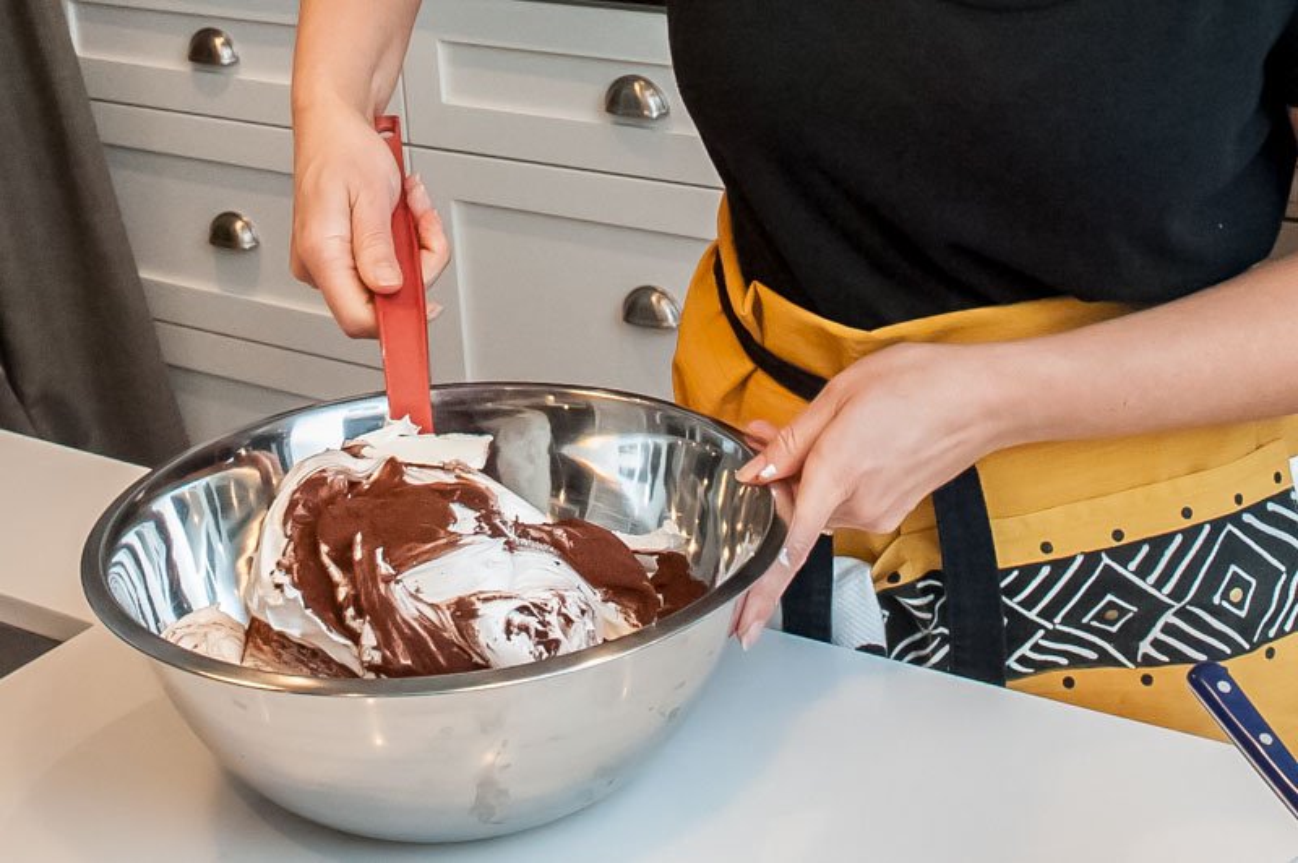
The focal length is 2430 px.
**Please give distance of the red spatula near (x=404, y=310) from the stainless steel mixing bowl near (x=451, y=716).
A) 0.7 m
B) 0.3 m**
B

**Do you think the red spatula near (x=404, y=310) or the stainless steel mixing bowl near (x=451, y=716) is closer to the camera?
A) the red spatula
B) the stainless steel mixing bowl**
B

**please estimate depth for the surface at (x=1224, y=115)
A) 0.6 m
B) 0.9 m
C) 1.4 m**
C

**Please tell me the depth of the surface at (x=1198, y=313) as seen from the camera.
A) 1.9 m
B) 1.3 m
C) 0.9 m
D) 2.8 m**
B

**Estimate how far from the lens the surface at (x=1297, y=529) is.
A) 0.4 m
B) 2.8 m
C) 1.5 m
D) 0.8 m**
C

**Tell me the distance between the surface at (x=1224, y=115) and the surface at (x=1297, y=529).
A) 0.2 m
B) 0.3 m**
B

